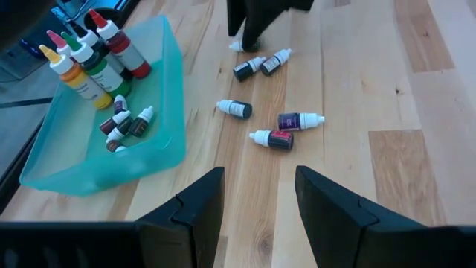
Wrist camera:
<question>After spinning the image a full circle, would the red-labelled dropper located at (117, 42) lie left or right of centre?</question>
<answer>left</answer>
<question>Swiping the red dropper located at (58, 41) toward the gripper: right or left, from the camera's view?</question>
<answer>right</answer>
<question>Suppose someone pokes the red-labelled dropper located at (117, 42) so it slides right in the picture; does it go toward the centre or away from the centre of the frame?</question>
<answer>toward the centre</answer>
